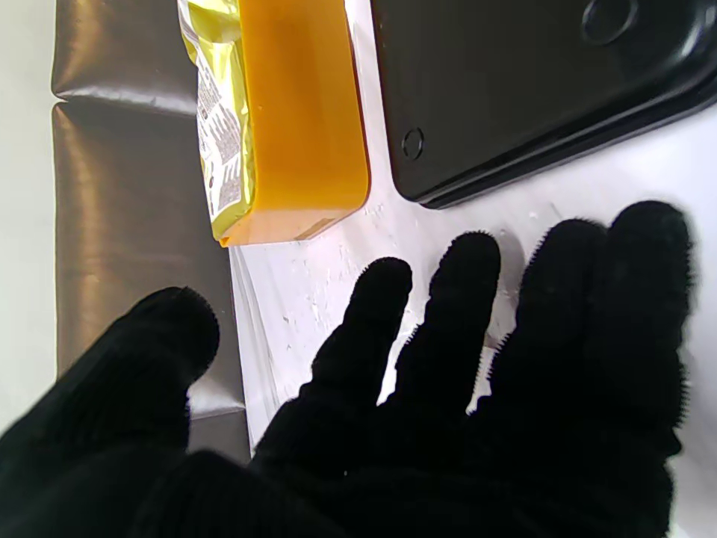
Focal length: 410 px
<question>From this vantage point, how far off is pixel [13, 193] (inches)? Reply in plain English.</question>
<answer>The depth of pixel [13, 193] is 17.3 in.</answer>
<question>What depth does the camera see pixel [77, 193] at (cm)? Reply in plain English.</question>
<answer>From where the picture was taken, pixel [77, 193] is about 46.7 cm away.</answer>
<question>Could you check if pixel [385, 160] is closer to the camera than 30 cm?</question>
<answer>Yes.</answer>
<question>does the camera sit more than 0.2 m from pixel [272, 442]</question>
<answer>No.</answer>
